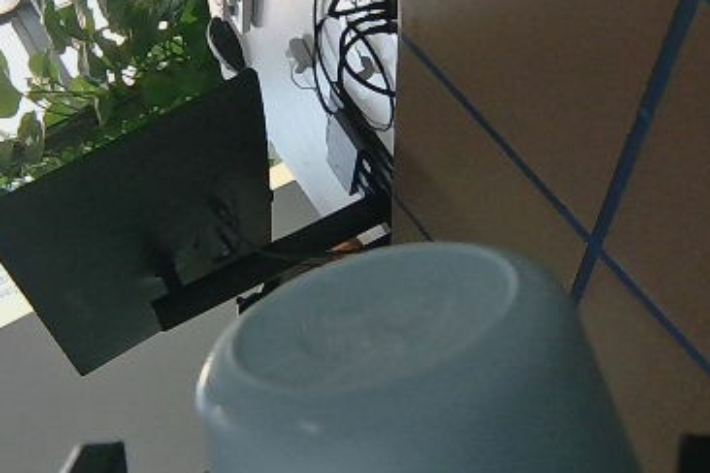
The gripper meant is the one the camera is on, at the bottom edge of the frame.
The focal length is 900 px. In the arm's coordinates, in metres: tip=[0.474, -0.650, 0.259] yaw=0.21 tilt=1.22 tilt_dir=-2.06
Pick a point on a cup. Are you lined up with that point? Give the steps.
Cup: pixel (423, 427)
Going straight down, the gripper lands: right of the picture
Gap right in the picture ~ 0.010 m, ignoring height (the point only appears left of the landing spot because of the viewpoint)
Gap up in the picture ~ 0.045 m
Picture right, in the arm's axes = (cos(yaw), sin(yaw)) = (cos(0.21), sin(0.21)) = (0.978, 0.208)
Picture up, in the arm's axes = (-sin(yaw), cos(yaw)) = (-0.208, 0.978)
Move = gap right * picture right + gap up * picture up = 0.010 * (0.978, 0.208) + 0.045 * (-0.208, 0.978) = (0.000, 0.046) m
New position = tip + move = (0.474, -0.650) + (0.000, 0.046) = (0.474, -0.604) m
Length of the move = sqrt(0.000**2 + 0.046**2) = 0.046 m
Lined up (within 0.02 m)? 0.046 >= 0.02, so no
